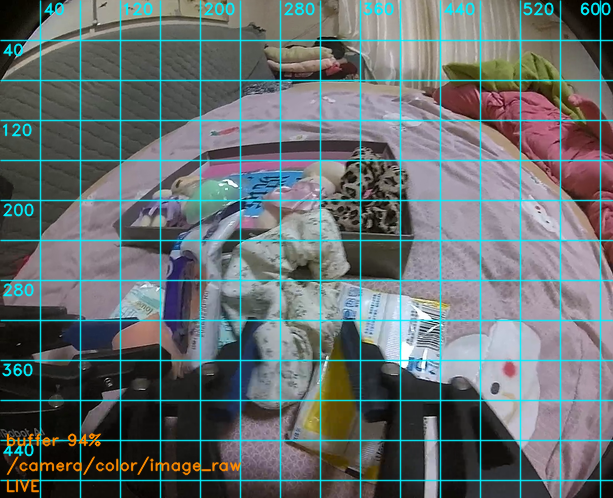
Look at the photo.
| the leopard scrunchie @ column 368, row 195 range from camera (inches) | 6.7 |
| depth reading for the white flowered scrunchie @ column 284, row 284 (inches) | 4.8 |
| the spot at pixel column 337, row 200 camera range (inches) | 6.6 |
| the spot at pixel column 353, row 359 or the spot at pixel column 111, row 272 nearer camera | spot at pixel column 353, row 359 |
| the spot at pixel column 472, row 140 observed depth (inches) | 14.5 |
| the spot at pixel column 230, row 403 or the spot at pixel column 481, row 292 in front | spot at pixel column 230, row 403 |
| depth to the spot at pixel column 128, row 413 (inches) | 1.9 |
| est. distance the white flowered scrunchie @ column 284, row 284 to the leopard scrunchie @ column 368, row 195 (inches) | 3.9 |
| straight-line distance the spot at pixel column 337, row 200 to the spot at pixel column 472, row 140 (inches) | 18.2 |
